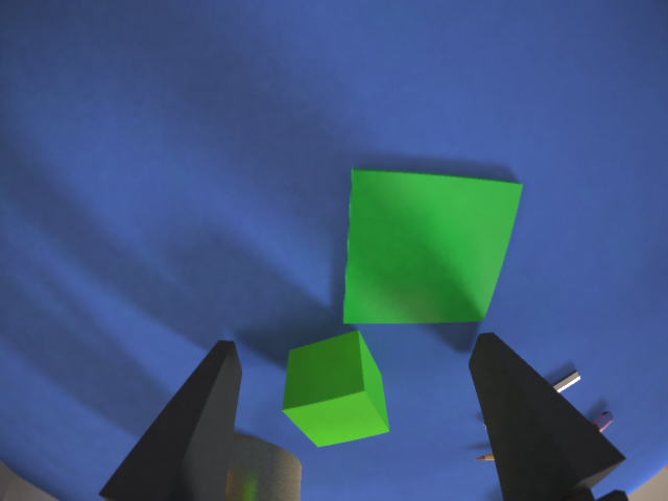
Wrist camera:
The straight-line distance between the tile at x=425, y=245 and the cube at x=335, y=390 is 48 millimeters.
The camera is separated from the tile at x=425, y=245 by 89 millimeters.
The direct distance between the spot at pixel x=521, y=231 and the spot at pixel x=10, y=356 works out to 273 millimeters.
The distance from the camera to the spot at pixel x=402, y=172 is 80 millimeters.
Along the camera's viewing axis, the spot at pixel x=438, y=487 is 186 millimeters out.
The camera is separated from the cube at x=335, y=390 by 88 millimeters.
Looking through the camera, the spot at pixel x=521, y=231 is about 90 millimeters away.
